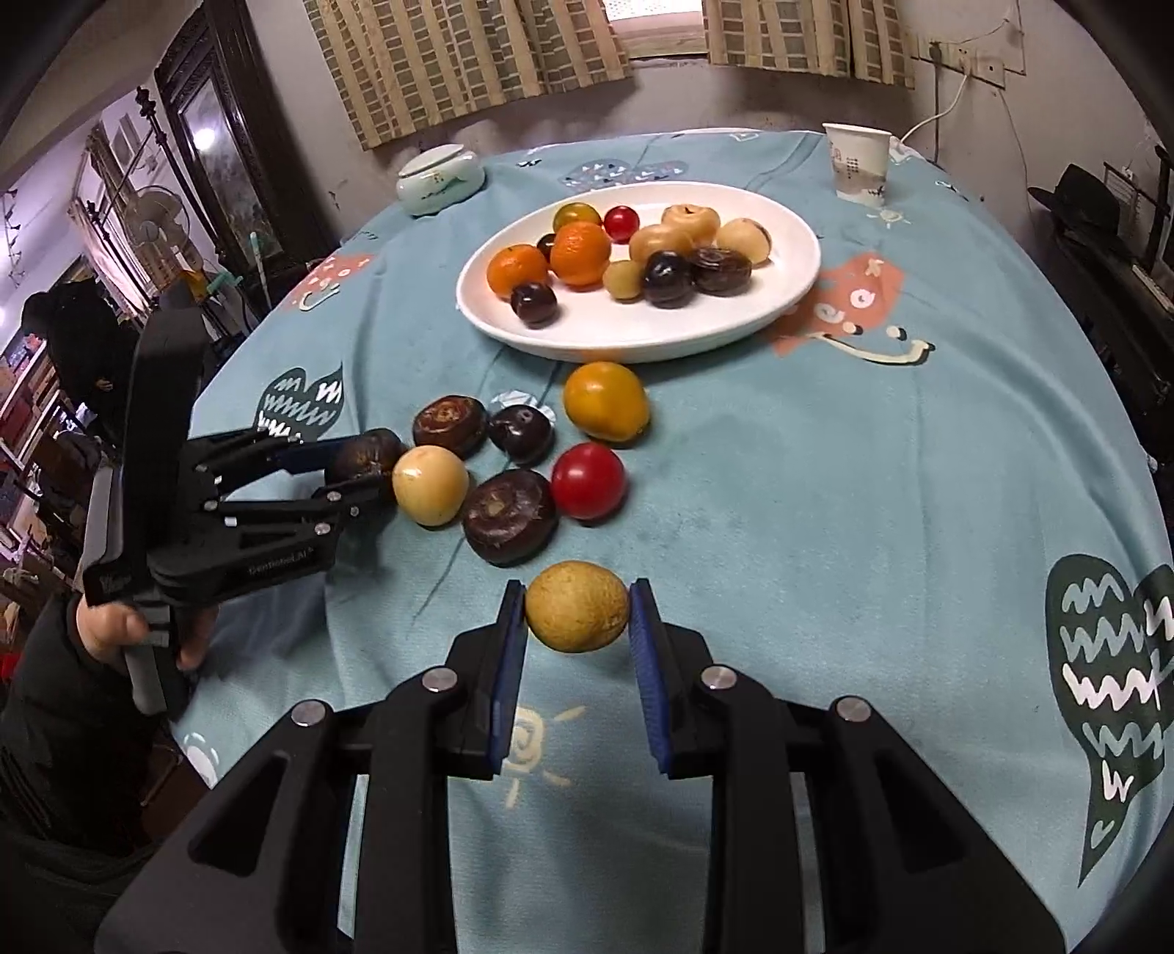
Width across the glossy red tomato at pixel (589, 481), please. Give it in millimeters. 32 millimeters
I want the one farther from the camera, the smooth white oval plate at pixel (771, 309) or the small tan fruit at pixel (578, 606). the smooth white oval plate
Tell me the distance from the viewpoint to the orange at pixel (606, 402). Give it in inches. 7.9 inches
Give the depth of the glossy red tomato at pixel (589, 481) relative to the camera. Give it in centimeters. 18.1 centimeters
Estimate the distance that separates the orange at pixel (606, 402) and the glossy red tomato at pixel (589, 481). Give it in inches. 1.6 inches
